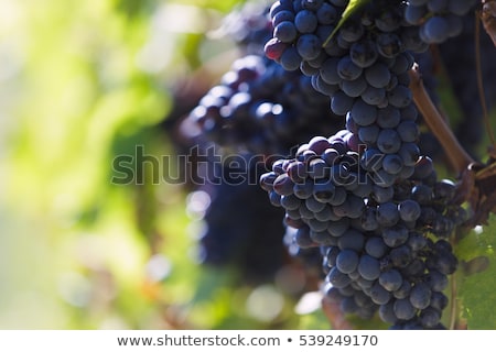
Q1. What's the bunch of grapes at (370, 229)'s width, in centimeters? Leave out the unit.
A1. 12.3

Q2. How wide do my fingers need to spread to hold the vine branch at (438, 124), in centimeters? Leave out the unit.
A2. 1.1

